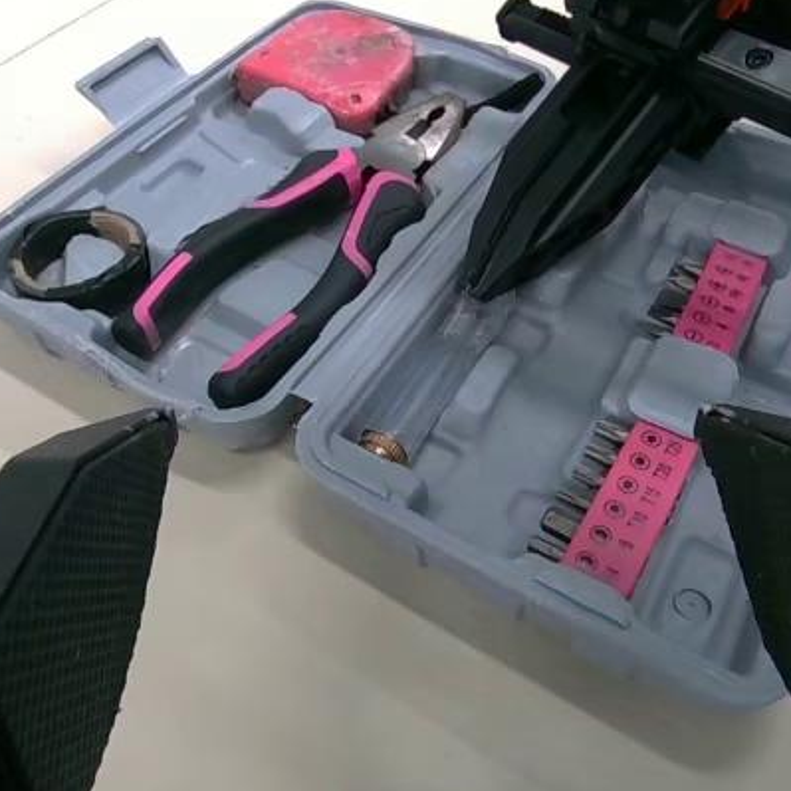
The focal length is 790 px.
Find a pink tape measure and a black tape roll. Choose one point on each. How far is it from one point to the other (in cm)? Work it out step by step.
Pink tape measure: at (332, 58), depth ≈ 31.0 cm
Black tape roll: at (80, 252), depth ≈ 25.2 cm
Offset across the image ≈ 11.6 cm
Depth offset = 31.0 − 25.2 = 5.8 cm
Straight-line distance = √(offset across the image² + depth offset²) = √(11.6² + 5.8²) = 13.0 cm
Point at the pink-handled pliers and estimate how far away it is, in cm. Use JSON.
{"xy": [226, 254], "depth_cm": 24.4}
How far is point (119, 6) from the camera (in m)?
0.393
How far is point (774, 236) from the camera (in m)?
0.239
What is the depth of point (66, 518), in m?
0.069
